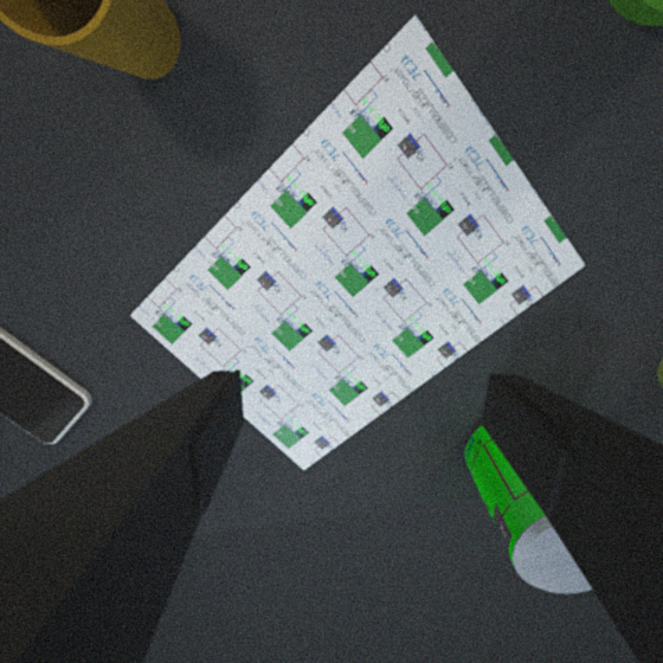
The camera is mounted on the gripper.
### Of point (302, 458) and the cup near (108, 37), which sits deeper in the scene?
Point (302, 458).

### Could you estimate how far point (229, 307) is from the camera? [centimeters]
Roughly 29.7cm.

